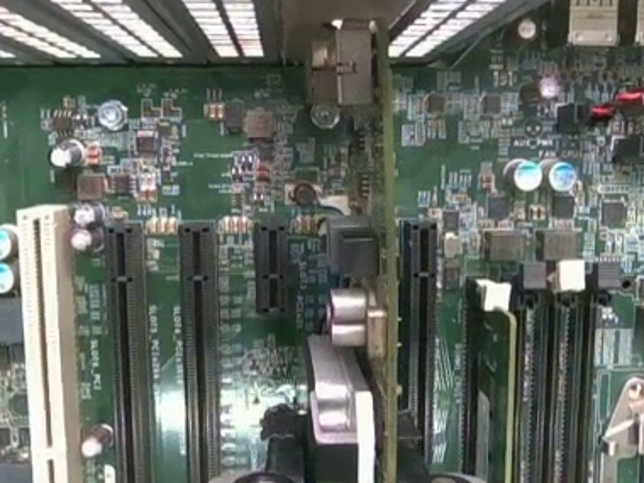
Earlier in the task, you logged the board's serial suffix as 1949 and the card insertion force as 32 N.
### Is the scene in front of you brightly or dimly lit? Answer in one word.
Brightly

### distance camera the motherboard at (200, 170)
18.4cm

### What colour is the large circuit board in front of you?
The large circuit board is green.

### How far is pixel (448, 122) from where the picture was taken?
18.7cm

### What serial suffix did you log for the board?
The serial suffix I logged was 1949.

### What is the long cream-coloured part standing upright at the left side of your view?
It is an expansion card slot.

